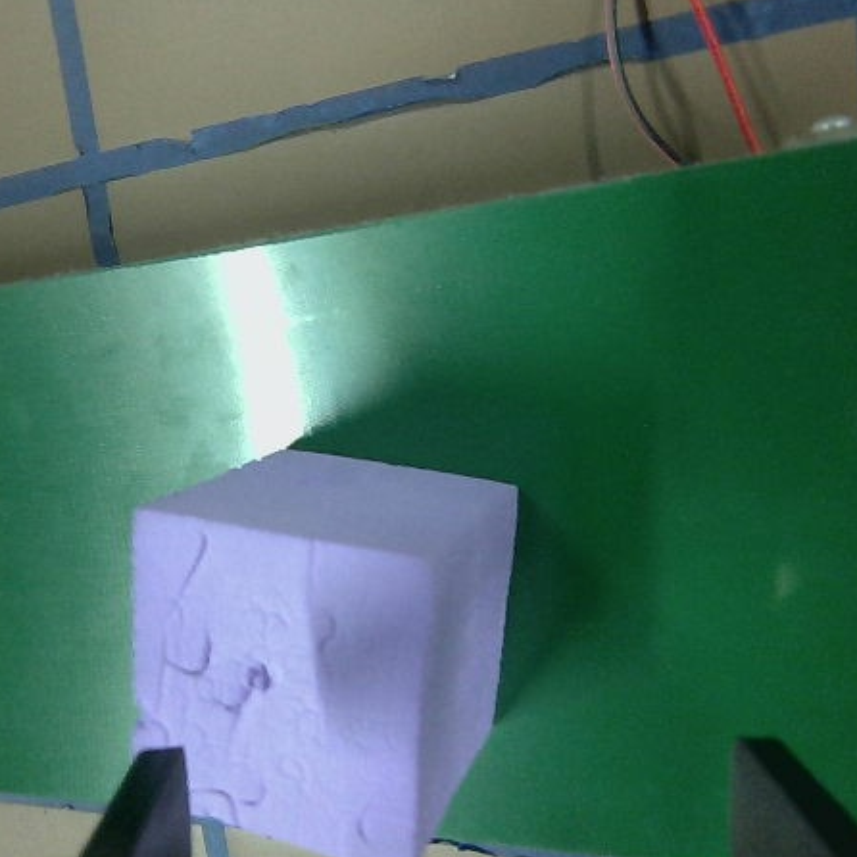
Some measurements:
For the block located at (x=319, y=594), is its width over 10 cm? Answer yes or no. no
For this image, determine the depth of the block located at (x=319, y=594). 15.5 cm
